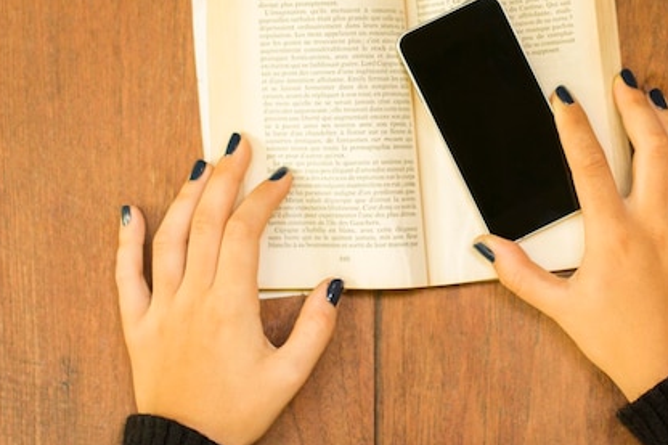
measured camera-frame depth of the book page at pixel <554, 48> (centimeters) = 74.5
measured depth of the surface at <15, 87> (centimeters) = 75.3
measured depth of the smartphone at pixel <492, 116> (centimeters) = 73.8
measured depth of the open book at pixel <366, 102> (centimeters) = 74.0
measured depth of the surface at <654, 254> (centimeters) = 72.0
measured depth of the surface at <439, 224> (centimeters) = 74.4
